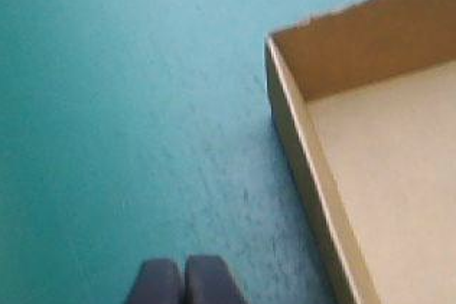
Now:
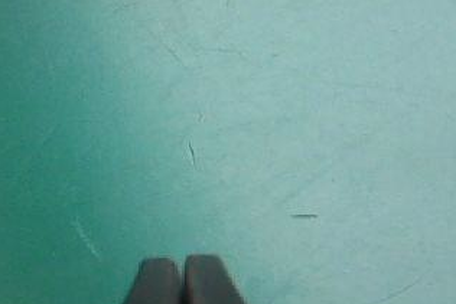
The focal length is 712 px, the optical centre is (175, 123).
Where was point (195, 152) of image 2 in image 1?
out of view
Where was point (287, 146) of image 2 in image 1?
out of view
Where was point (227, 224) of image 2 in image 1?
out of view
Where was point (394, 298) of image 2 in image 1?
out of view
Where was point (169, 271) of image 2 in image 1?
on the gripper
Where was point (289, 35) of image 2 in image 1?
out of view
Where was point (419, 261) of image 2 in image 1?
out of view
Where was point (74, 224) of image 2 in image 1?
out of view
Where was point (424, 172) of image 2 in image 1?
out of view
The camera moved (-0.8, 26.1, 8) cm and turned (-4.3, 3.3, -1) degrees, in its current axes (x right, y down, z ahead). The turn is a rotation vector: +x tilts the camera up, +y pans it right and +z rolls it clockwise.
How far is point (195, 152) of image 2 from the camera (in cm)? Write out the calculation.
In image 1: out of view, so can't triangulate
Depth by eye ~ 28.5 cm
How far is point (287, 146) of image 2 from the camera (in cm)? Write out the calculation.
In image 1: out of view, so can't triangulate
Depth by eye ~ 28.1 cm
